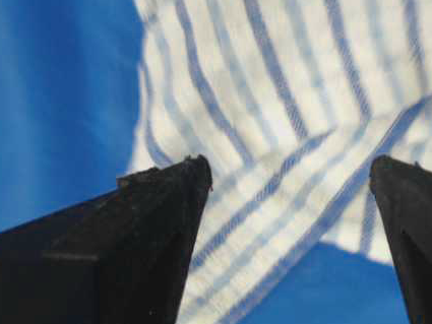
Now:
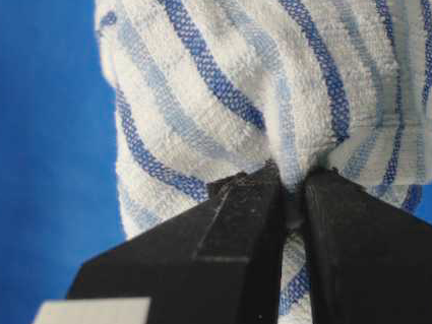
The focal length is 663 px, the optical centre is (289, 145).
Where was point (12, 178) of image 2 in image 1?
out of view
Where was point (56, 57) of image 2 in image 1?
out of view
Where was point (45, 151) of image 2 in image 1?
out of view
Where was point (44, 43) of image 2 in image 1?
out of view
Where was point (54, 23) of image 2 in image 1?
out of view
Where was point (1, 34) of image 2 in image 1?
out of view
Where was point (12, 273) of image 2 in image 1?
out of view
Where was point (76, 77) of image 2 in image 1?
out of view
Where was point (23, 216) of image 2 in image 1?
out of view
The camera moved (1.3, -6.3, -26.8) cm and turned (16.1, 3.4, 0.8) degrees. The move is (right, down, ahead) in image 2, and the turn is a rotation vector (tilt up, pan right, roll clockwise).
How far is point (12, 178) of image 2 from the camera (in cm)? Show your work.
In image 1: out of view, so can't triangulate
Depth by eye ≈ 53.7 cm
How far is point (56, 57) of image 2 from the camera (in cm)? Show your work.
In image 1: out of view, so can't triangulate
Depth by eye ≈ 55.6 cm
